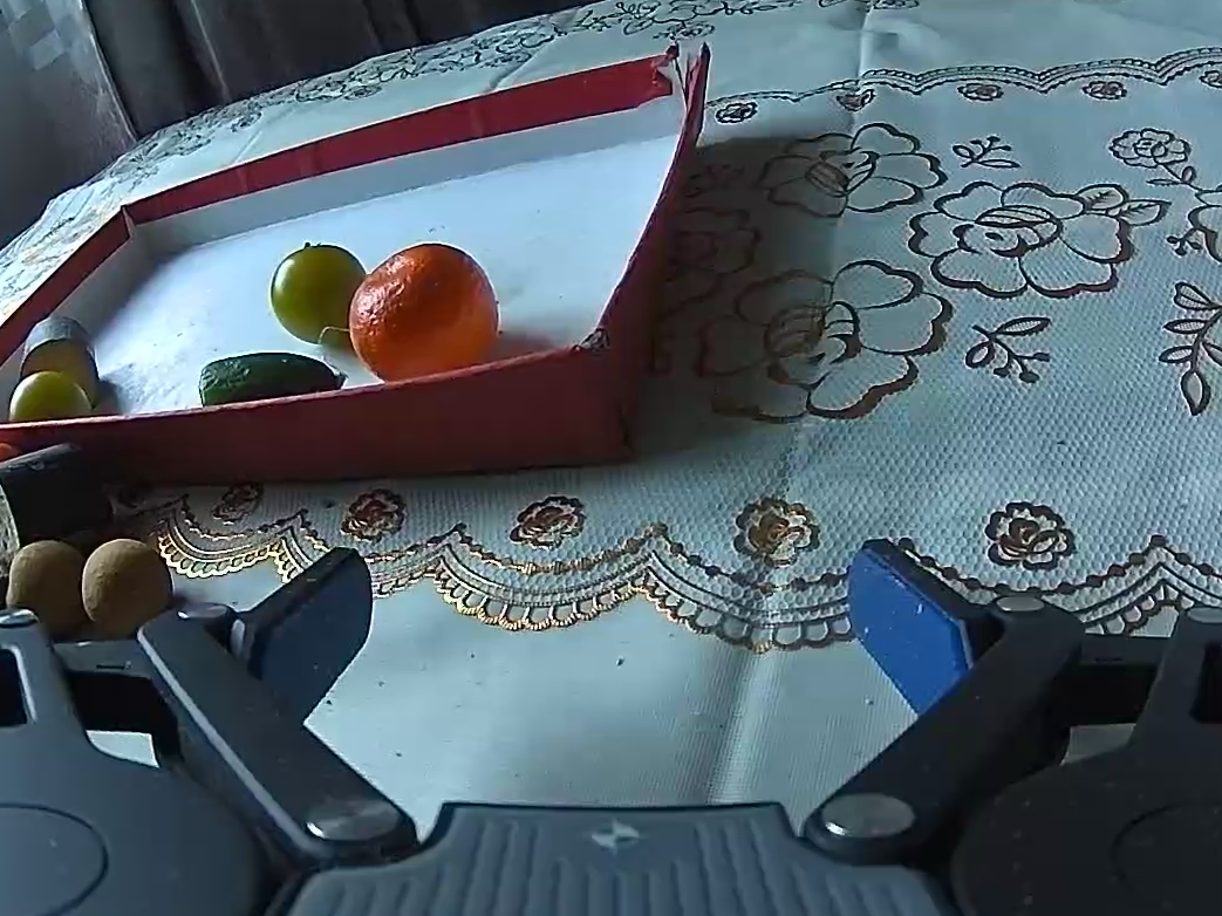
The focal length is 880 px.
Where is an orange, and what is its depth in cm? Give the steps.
Location: (421, 314)
Opposite edges: (348, 327), (493, 294)
Size in the image = sqrt((493 - 348)^2 + (327 - 294)^2) = 149 px
Physical size ≈ 4.4 cm
Depth = focal length * physical size / size in the image = 880 * 4.4 / 149 = 26.0 cm
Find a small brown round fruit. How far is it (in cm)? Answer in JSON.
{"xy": [128, 578], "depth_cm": 19.8}
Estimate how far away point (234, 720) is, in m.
0.069
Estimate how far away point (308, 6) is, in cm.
89.1
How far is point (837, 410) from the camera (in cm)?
20.3
